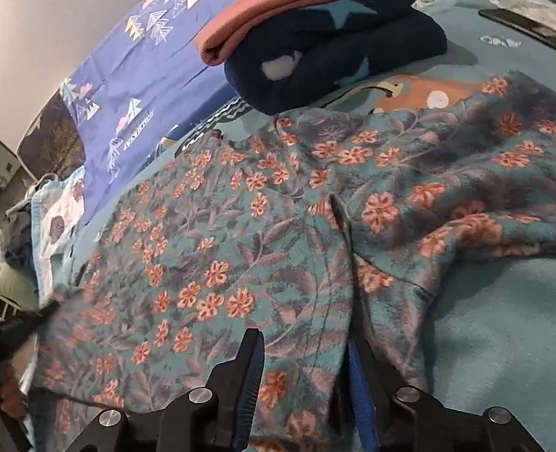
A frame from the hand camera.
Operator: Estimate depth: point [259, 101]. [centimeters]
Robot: The z-distance from the camera to point [259, 101] is 26.0 centimeters.
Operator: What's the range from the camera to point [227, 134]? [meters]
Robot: Point [227, 134] has a depth from the camera of 0.331 meters.
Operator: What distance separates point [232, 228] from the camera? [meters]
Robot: In this image, the depth of point [232, 228] is roughly 0.213 meters.
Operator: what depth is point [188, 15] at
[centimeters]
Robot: Seen from the camera, point [188, 15] lies at a depth of 80.3 centimeters.
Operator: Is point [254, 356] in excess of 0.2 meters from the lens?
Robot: No.
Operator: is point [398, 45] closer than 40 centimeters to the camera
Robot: Yes.
